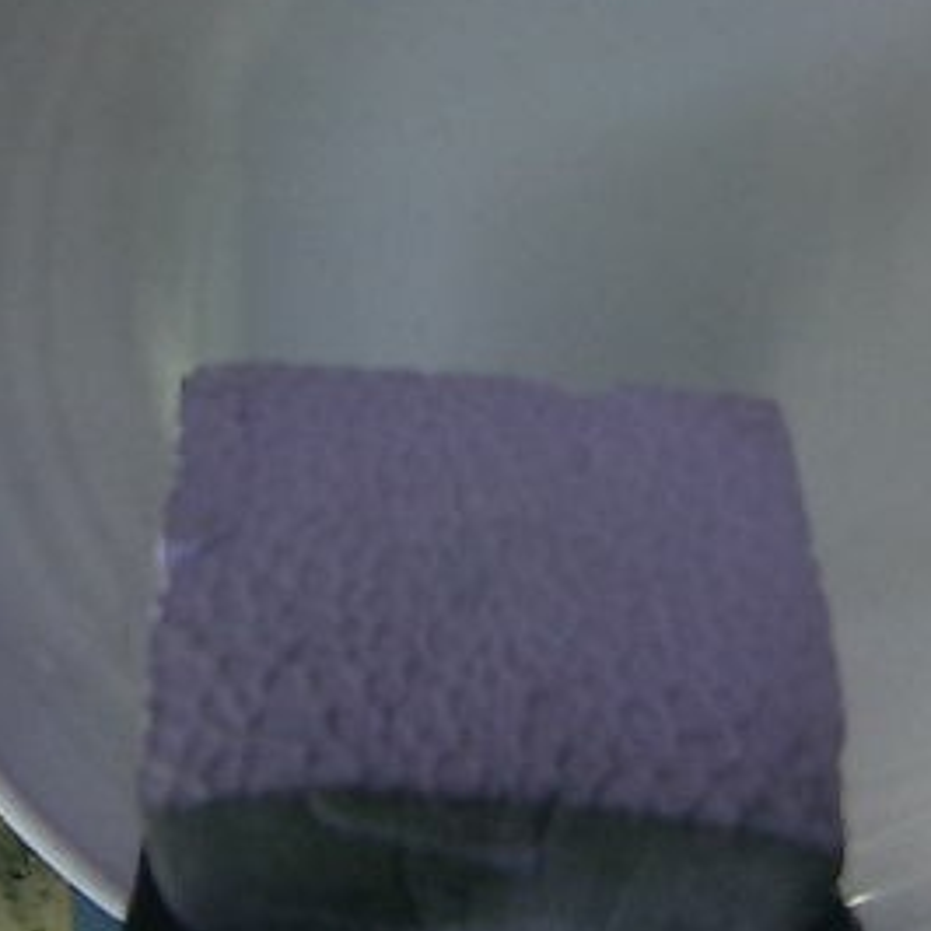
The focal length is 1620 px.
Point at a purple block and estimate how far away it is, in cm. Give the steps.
Position in the image: (453, 586)
Endpoints: (167, 586), (828, 627)
Apparent size = √((828 − 167)² + (627 − 586)²) = 662 px
Real size ≈ 5.2 cm
Depth = focal length × real size / apparent size = 1620 × 5.2 / 662 = 12.7 cm
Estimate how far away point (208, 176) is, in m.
0.18
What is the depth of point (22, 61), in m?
0.17
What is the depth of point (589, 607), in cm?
12.7
